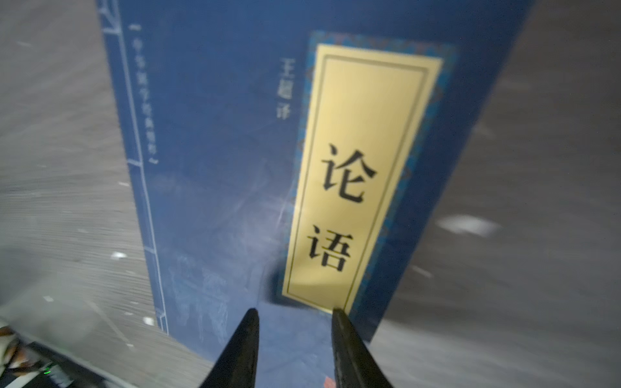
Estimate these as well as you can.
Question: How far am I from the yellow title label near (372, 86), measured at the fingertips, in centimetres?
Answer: 8.8 cm

